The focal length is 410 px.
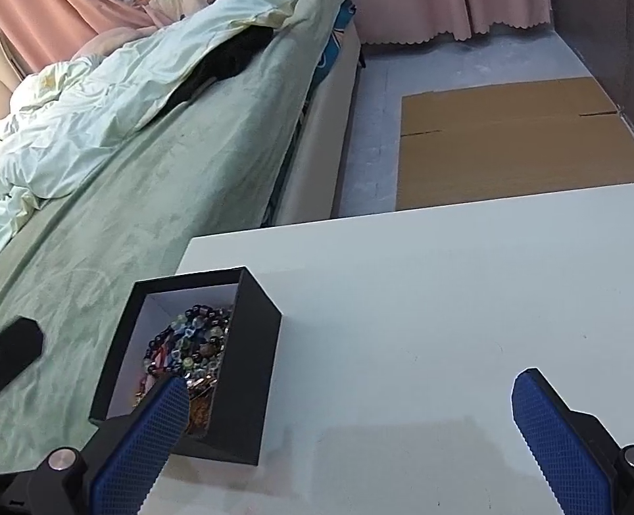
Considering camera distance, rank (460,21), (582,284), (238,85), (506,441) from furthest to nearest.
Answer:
1. (460,21)
2. (238,85)
3. (582,284)
4. (506,441)

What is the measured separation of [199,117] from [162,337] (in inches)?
18.59

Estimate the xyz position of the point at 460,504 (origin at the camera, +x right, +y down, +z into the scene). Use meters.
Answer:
(0.074, 0.132, 0.177)

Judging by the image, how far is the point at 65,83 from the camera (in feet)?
3.83

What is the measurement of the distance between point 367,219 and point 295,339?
0.389 feet

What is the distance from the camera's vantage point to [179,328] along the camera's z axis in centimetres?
29.1

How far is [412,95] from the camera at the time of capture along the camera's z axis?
4.260ft

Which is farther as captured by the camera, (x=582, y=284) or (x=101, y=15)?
(x=101, y=15)

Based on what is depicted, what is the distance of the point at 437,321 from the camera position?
0.834 feet

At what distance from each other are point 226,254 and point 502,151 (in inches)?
34.52

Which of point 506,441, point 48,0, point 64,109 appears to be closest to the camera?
point 506,441

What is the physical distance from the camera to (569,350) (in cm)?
20.3

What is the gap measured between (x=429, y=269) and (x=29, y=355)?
250mm

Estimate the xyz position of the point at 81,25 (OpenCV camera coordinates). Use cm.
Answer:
(-124.3, -118.9, 157.7)

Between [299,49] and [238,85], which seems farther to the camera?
[299,49]

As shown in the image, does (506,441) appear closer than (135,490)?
No

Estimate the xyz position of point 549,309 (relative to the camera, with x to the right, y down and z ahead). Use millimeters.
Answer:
(147, 33, 225)

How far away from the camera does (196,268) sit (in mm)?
379

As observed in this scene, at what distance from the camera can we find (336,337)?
275mm

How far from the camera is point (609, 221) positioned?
0.24m

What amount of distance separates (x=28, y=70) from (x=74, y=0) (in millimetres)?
646

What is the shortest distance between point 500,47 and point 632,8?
2.459ft

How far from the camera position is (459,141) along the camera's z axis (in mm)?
1061
